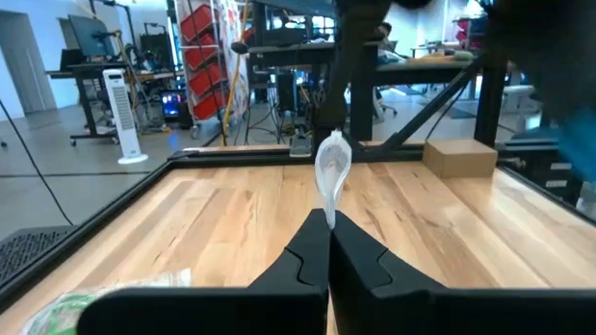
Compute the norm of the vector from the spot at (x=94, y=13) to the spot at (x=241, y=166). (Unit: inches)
roughly 181.7 in
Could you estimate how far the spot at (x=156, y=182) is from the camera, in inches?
Its depth is about 26.3 in.
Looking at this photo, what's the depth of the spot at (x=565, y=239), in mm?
It's roughly 402 mm from the lens.
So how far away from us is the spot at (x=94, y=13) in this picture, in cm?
Looks like 406.3 cm.
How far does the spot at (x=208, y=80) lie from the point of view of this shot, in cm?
Approximately 370.7 cm.
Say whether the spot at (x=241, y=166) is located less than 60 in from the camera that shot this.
yes
